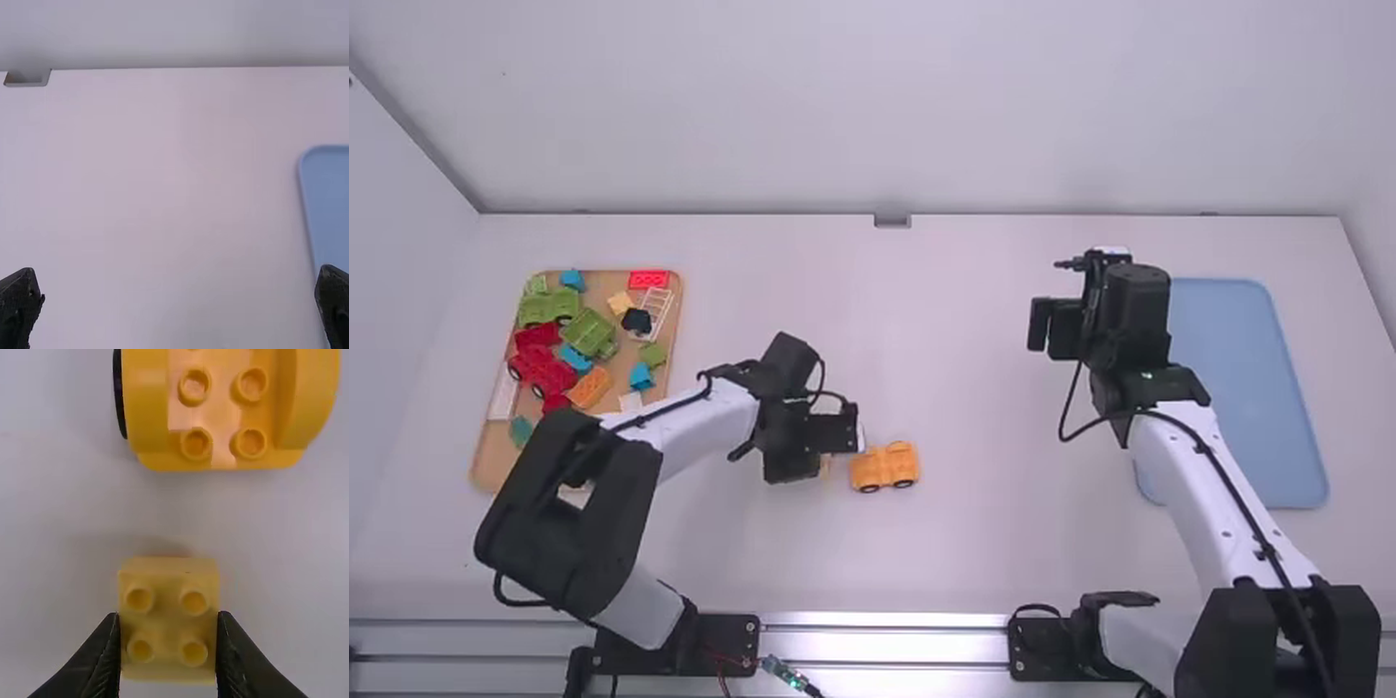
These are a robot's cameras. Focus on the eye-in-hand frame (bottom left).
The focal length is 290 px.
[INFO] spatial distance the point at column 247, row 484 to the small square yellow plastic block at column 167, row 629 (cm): 6.1
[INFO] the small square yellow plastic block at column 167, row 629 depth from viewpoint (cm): 9.0
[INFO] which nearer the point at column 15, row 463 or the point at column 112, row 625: point at column 112, row 625
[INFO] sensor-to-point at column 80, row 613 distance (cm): 11.6
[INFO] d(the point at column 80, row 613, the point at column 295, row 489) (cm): 10.0
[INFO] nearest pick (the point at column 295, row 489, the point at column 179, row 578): point at column 179, row 578
